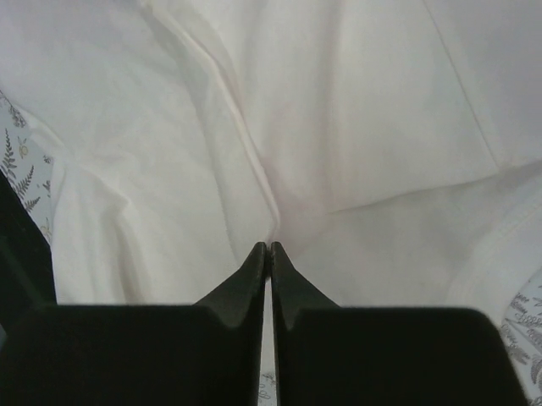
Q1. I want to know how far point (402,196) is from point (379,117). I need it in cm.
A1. roughly 4.8 centimetres

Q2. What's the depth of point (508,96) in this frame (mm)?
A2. roughly 168 millimetres

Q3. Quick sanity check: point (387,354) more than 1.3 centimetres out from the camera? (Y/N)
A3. Y

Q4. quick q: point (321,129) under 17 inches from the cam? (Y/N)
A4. Y

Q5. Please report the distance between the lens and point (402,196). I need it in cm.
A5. roughly 19.3 centimetres

